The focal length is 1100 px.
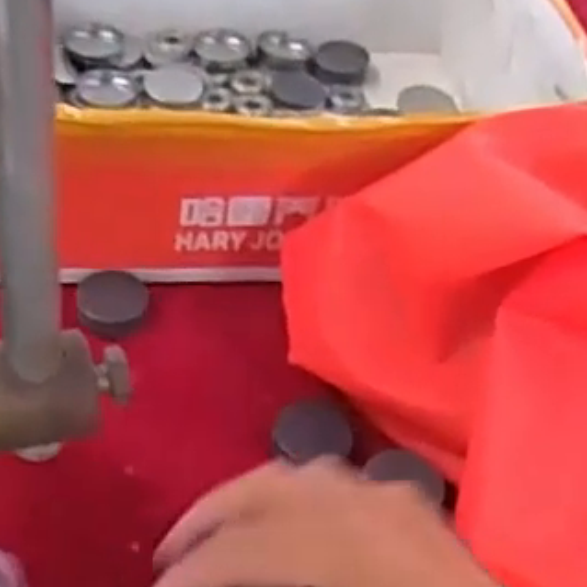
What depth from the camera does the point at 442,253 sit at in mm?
434

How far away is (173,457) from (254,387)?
0.050 metres

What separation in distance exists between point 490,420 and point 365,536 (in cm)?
8.6

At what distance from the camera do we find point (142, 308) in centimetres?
50.2

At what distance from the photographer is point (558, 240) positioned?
411 mm

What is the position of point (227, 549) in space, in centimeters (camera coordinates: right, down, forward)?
(-2.2, 8.5, 36.3)

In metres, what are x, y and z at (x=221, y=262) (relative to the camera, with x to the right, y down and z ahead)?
(-0.034, -0.015, 0.517)

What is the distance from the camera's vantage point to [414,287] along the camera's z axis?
44.3 centimetres

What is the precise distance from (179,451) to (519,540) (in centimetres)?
14.8

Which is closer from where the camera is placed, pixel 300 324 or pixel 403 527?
pixel 403 527

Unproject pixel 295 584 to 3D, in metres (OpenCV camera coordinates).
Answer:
(0.001, 0.091, 0.343)

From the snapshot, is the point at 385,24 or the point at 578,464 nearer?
the point at 578,464

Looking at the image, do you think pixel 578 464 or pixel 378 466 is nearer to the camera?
pixel 578 464

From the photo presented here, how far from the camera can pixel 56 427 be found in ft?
0.849

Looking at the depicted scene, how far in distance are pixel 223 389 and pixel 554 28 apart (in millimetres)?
235

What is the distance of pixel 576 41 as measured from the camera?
0.526 m

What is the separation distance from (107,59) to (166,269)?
0.174 metres

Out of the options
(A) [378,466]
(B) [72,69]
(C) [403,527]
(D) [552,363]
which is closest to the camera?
(C) [403,527]

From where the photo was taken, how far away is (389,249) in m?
0.443

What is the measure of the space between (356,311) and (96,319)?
12.1 cm

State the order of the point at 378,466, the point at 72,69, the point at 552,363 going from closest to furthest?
the point at 552,363 → the point at 378,466 → the point at 72,69

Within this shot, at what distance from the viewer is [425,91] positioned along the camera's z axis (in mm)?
657

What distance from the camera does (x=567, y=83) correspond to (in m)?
0.535
